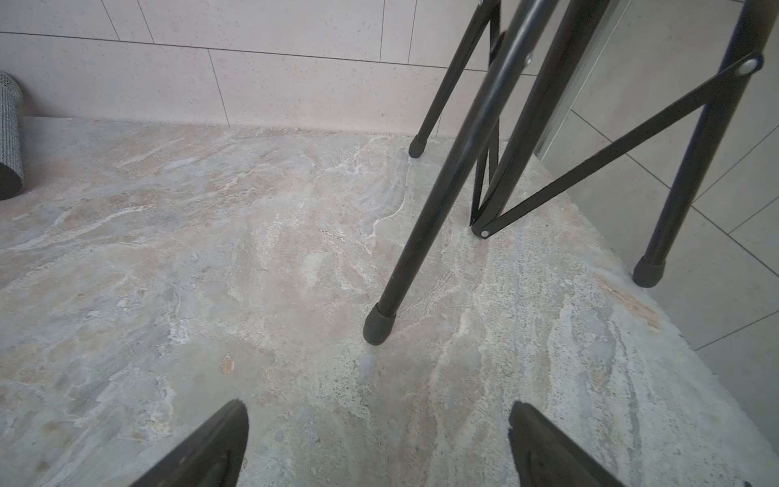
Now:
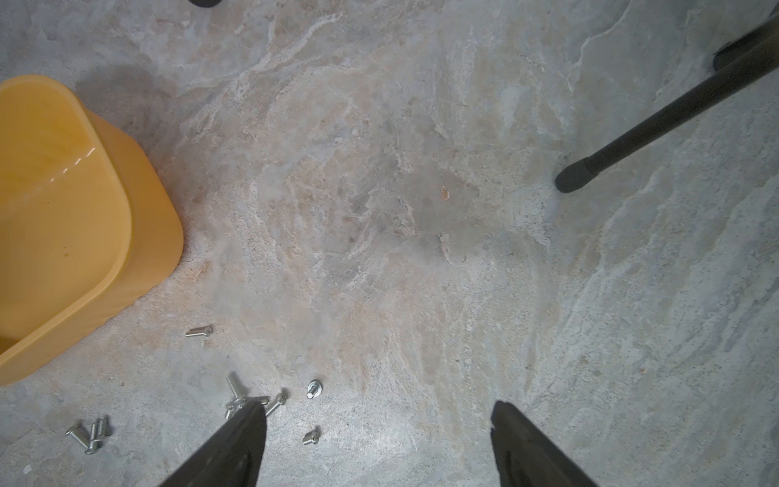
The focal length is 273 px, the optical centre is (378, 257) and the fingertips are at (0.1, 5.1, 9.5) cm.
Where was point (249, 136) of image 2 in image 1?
out of view
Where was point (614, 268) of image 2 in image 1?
[457, 436]
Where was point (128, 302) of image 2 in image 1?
out of view
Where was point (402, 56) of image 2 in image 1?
[205, 234]
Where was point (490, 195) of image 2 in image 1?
[289, 360]
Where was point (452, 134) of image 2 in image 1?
[248, 296]
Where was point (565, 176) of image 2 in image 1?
[367, 325]
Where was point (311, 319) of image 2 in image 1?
out of view
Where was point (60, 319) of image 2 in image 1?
out of view
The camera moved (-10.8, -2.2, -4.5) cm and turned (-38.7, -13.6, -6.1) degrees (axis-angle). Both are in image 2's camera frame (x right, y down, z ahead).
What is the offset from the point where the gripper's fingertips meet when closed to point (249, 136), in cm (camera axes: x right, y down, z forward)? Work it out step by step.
Same point in image 1: out of view, so can't triangulate
Depth ≈ 25.3 cm
Right of the camera ≈ -11.9 cm
Down from the camera ≈ -10.4 cm
Offset = (right, down, depth) − fingertips = (-11.9, -10.4, 25.3) − (0.1, 5.1, 9.5) = (-12.0, -15.5, 15.8) cm
Between the fingers? no
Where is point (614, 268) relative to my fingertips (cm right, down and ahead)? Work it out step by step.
Same point in image 1: (457, 436)
Lens distortion: small
Corrected for the turn = (457, 436) rotated by (38.7, 13.6, 6.1) degrees = (505, 246)
Disparity in x = 505 − 614 = -109 px
Pixels from centre = 505 − 378 = 127 px
Depth = (focal length × move right − pixels from centre × move ahead) ÷ disparity = (273 × (-10.8) − 127 × (-4.5)) ÷ (-109) = (-2948.4 − (-571.5)) ÷ (-109) = -2376.9 ÷ (-109) = 21.8 cm
Right of the camera = (x − centre x) × depth ÷ focal length = (614 − 378) × 21.8 ÷ 273 = 18.8 cm
Down from the camera = (y − centre y) × depth ÷ focal length = (268 − 257) × 21.8 ÷ 273 = 0.9 cm
Offset = (right, down, depth) − fingertips = (18.8, 0.9, 21.8) − (0.1, 5.1, 9.5) = (18.7, -4.2, 12.3) cm
Between the fingers? no
